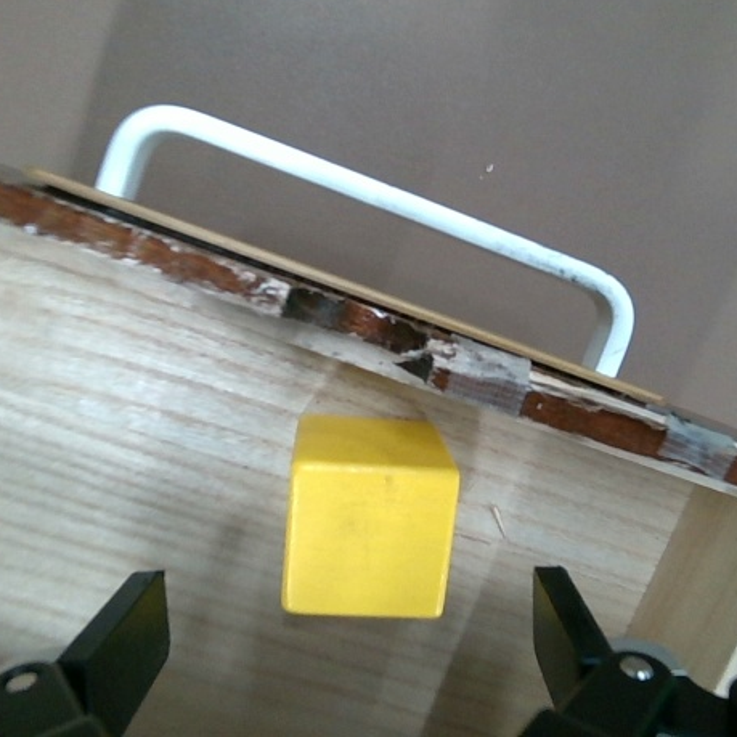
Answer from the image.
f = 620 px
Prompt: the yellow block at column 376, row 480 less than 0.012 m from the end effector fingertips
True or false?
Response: false

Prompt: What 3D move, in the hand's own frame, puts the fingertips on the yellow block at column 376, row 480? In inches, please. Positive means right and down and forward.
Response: (0.3, -0.9, 0.5)

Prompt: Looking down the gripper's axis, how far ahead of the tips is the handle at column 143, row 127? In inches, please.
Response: 0.9

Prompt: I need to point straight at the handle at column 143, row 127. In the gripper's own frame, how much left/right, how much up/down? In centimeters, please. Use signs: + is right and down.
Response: (-5.9, -12.1)

